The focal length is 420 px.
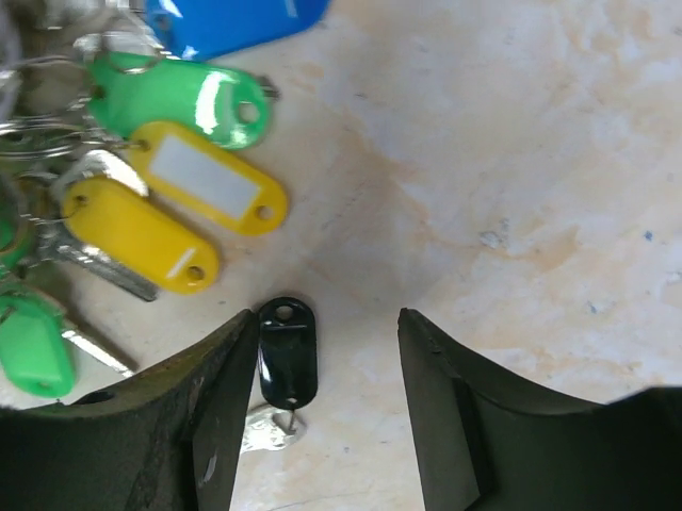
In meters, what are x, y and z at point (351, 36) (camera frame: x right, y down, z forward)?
(0.003, -0.063, 0.117)

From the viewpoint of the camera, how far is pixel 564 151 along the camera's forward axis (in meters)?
0.139

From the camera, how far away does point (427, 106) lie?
0.128 metres

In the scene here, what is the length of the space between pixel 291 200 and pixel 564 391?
0.491 ft

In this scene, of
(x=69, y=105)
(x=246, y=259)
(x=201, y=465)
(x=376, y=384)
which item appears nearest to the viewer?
(x=201, y=465)

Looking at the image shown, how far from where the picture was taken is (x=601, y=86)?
0.432ft

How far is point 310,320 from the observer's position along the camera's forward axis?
0.494ft

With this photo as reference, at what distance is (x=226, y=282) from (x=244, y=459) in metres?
0.087

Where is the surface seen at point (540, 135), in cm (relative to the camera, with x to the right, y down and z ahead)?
(6.6, -4.0, 13.6)

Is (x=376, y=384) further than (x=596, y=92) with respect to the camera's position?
Yes

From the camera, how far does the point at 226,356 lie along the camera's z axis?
0.337 ft

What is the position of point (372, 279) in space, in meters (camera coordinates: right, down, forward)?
(0.011, 0.007, 0.151)

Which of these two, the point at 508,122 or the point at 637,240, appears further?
the point at 637,240

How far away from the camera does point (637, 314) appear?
0.173 m

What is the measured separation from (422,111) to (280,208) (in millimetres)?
53

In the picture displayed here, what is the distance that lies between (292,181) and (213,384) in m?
0.067

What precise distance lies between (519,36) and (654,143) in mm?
64

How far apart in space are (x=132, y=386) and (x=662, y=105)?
0.570 feet

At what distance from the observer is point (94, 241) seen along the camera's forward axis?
126 mm

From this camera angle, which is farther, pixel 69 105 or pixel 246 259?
pixel 246 259

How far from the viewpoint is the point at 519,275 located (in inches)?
6.21

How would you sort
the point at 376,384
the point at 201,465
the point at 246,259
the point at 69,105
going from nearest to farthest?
the point at 201,465 < the point at 69,105 < the point at 246,259 < the point at 376,384

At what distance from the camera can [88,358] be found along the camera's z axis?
0.150 metres
